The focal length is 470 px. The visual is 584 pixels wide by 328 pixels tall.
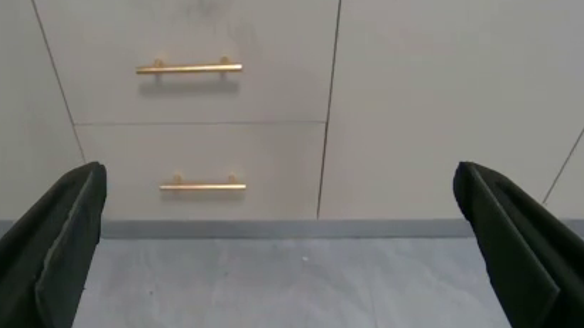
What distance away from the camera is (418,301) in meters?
0.919

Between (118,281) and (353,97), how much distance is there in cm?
58.2

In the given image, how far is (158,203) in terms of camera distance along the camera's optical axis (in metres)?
0.916

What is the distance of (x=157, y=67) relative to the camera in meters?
0.704

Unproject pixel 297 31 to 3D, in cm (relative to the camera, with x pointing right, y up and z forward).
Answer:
(0.6, 19.2, 69.5)

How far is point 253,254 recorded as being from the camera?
977 mm

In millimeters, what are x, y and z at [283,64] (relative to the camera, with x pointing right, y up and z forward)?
(-16, 152, 729)

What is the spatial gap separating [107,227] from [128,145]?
0.259 metres

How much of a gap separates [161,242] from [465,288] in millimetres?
631

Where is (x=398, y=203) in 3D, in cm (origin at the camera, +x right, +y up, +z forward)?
(21.3, -8.2, 96.9)

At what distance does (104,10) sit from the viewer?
641 mm

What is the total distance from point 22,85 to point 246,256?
0.530 m

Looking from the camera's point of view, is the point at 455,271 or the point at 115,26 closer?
the point at 115,26

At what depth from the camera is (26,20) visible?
639 millimetres

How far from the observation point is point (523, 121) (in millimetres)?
851

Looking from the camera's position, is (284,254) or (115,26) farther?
(284,254)

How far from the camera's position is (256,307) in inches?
34.87

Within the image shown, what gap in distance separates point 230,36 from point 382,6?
8.64 inches

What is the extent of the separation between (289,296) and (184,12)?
0.557 metres

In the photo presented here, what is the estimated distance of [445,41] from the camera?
2.388 feet
